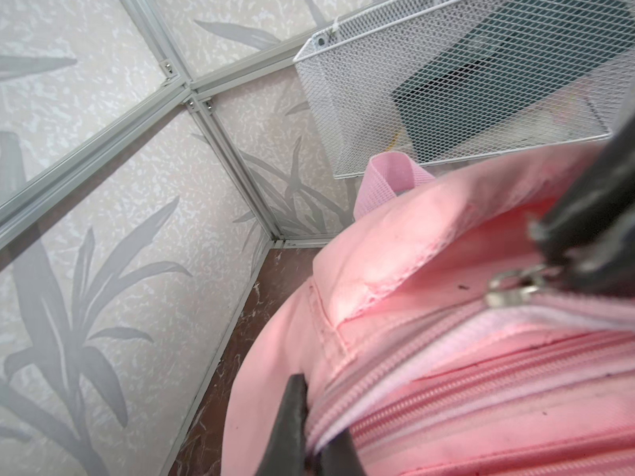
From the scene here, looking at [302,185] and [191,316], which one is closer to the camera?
[191,316]

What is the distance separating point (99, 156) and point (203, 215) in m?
0.217

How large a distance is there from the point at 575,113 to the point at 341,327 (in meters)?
0.410

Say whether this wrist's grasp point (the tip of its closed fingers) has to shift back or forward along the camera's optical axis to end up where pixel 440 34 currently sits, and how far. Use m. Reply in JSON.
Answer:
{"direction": "forward", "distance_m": 0.219}

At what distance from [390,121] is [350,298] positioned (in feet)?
1.303

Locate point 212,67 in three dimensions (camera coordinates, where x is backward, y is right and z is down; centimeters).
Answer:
(-48.4, -19.4, -29.4)

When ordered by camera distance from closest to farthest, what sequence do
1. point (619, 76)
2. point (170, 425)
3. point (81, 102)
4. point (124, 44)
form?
point (619, 76) < point (81, 102) < point (124, 44) < point (170, 425)

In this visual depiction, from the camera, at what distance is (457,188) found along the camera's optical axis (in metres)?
0.083

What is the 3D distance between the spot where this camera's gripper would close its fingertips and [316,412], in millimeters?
28

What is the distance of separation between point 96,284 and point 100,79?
28.6 centimetres

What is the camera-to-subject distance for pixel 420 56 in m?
0.340

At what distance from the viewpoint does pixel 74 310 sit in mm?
357

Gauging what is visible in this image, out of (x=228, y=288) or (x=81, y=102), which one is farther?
(x=228, y=288)

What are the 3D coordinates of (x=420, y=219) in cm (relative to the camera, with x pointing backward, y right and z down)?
(-8.2, 3.1, -0.5)

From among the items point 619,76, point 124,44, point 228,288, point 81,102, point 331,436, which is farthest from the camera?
point 228,288

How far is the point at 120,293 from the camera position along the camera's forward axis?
0.410m

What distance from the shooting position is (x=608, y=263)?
0.048 meters

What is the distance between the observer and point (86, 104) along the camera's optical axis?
37.6 centimetres

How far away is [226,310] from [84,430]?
11.32 inches

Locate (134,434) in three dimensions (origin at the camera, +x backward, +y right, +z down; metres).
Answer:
(-0.417, -0.291, 0.291)

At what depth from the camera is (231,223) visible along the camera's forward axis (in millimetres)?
635

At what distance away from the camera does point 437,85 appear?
344mm

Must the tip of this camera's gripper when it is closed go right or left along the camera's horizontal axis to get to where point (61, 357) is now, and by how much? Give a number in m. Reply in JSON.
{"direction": "left", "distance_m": 0.334}

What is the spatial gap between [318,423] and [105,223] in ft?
1.515

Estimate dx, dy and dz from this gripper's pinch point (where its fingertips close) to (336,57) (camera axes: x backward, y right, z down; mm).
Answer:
(-269, 27, -282)

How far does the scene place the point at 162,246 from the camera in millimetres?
476

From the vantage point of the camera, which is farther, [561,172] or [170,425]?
[170,425]
